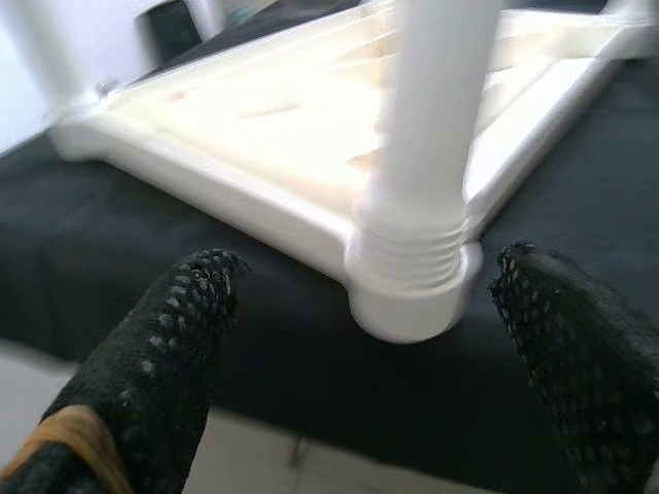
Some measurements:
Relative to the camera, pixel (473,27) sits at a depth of 11.8 cm.
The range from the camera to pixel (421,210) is 14.7 cm.
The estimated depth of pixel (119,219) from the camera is 26.0 cm.
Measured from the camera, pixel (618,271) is 19.0 cm away.
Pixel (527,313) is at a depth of 8.3 cm.
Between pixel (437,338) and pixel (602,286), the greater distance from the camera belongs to pixel (437,338).
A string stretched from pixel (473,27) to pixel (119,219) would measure 22.8 cm.
